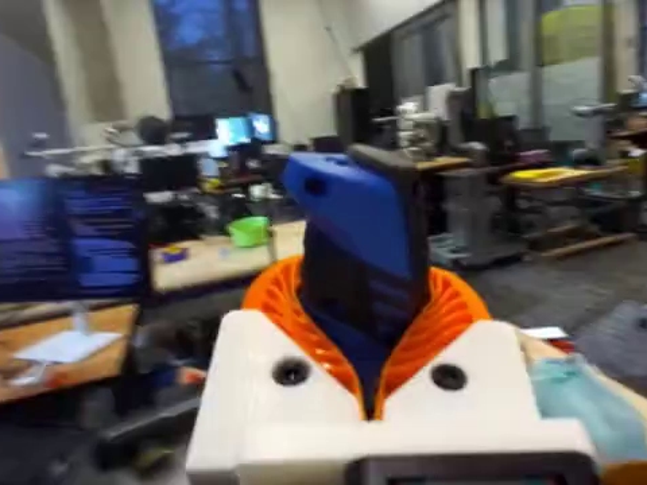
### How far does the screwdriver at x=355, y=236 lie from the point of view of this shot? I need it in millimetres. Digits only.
161

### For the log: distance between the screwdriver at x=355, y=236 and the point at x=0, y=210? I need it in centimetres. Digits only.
131.1

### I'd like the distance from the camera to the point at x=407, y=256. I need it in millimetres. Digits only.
157

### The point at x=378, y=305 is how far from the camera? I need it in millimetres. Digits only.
163

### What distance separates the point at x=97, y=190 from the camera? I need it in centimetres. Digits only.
120.3

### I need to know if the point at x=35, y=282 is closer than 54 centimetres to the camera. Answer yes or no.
no

